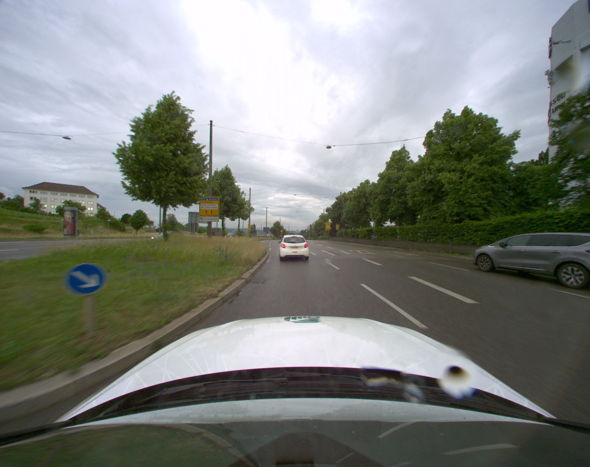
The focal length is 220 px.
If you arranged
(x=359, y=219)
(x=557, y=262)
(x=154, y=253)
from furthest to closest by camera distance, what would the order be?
(x=359, y=219) → (x=154, y=253) → (x=557, y=262)

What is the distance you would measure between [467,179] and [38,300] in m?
23.3

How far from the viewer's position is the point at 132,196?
49.1ft

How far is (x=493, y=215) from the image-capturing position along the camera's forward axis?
17.2 meters

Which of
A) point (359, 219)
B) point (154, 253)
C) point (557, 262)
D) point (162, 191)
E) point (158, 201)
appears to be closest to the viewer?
point (557, 262)

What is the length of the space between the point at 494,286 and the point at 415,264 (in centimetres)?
487

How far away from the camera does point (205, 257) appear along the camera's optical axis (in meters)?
10.0

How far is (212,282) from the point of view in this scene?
20.4 ft

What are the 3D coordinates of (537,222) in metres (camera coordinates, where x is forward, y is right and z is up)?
(12.65, 13.65, 0.55)

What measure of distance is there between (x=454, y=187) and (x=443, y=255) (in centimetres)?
553

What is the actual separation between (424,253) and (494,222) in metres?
5.23

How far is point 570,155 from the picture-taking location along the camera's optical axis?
11.9m

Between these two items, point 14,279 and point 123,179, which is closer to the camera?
point 14,279

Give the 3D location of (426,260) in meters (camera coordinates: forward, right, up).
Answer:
(13.57, 7.82, -1.69)

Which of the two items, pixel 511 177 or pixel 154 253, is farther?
pixel 511 177

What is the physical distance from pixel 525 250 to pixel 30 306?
13.4m

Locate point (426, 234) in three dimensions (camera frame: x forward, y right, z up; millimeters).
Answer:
(21196, 12249, -270)

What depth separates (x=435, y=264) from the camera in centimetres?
1144

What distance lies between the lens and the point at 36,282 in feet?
18.6

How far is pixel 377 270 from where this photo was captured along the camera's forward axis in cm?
927

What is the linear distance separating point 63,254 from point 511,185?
96.4 ft

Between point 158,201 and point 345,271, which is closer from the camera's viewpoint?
point 345,271

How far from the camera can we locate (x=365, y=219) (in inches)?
1510
